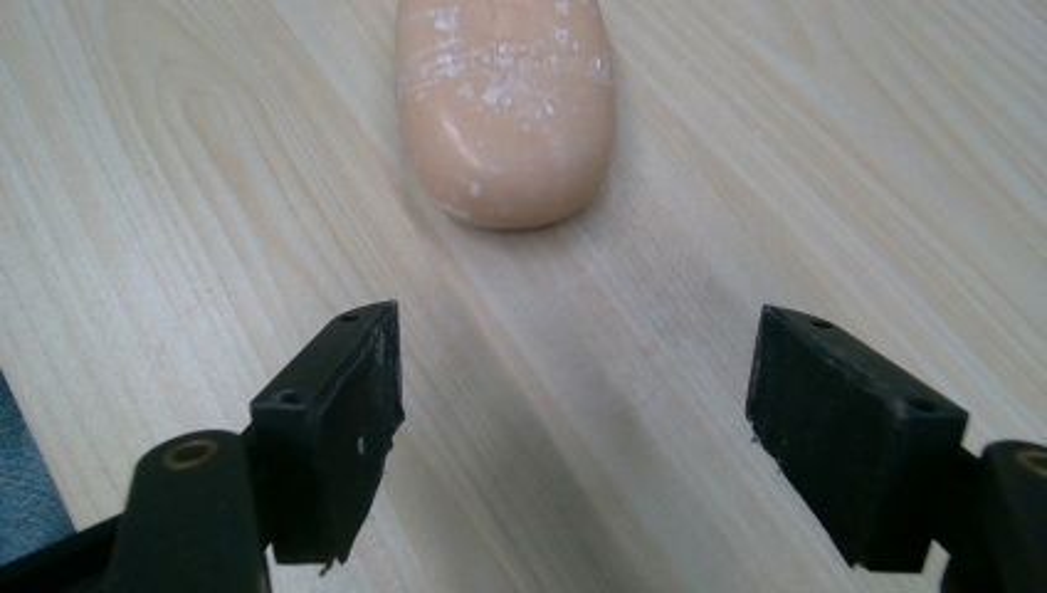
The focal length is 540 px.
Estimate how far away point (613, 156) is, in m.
0.16
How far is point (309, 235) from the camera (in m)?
0.14
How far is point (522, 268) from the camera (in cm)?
14.6
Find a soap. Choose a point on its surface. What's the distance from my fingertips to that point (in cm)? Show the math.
Where the fingertips would meet: at (565, 327), depth ~ 11.2 cm
Soap: at (507, 105), depth ~ 12.9 cm
Ahead = object depth - fingertip depth = 12.9 - 11.2 = 1.7 cm
Right of the fingertips ~ -1.2 cm
Down from the fingertips ~ -5.2 cm
Distance = sqrt(ahead**2 + right**2 + down**2) = sqrt(1.7**2 + (-1.2)**2 + (-5.2)**2) = 5.6 cm
